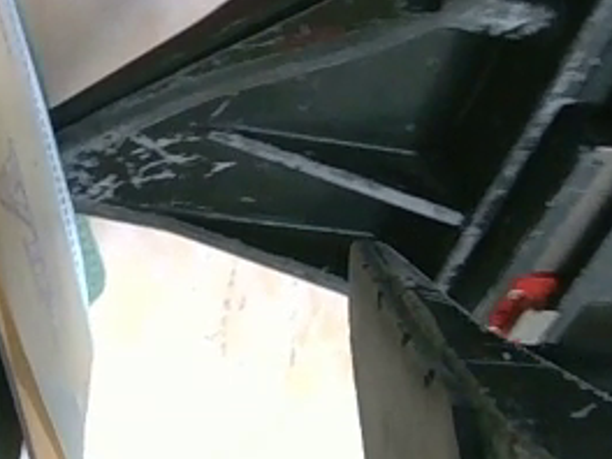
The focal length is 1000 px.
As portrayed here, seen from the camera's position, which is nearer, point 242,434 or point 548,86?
point 548,86

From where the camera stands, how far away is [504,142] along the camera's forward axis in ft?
0.558

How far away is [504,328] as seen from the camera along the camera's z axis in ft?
0.613

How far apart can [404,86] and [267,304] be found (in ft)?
0.391

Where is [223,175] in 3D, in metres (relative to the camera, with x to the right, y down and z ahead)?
(-0.015, -0.010, 0.181)

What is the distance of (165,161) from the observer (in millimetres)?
176

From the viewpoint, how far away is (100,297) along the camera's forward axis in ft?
0.698

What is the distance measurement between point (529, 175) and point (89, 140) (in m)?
0.075

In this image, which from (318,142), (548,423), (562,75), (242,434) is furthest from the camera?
(242,434)

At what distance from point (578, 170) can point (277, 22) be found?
0.178 feet

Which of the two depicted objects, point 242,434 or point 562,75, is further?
point 242,434

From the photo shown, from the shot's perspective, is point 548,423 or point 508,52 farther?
point 508,52

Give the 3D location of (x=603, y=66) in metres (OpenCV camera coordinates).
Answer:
(0.046, -0.026, 0.160)

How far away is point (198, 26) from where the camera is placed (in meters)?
0.174

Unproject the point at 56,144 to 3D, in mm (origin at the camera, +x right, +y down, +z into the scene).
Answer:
(-44, -15, 173)

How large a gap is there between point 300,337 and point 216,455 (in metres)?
0.053

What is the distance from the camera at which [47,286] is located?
14.2 cm

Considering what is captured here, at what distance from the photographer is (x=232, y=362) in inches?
10.39

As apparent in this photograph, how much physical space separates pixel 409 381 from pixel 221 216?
0.277ft

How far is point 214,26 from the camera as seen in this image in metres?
0.172

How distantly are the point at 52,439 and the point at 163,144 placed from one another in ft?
0.196

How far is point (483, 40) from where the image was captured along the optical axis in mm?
170

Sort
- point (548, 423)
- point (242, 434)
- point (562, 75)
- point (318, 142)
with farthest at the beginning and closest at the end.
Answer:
1. point (242, 434)
2. point (318, 142)
3. point (562, 75)
4. point (548, 423)
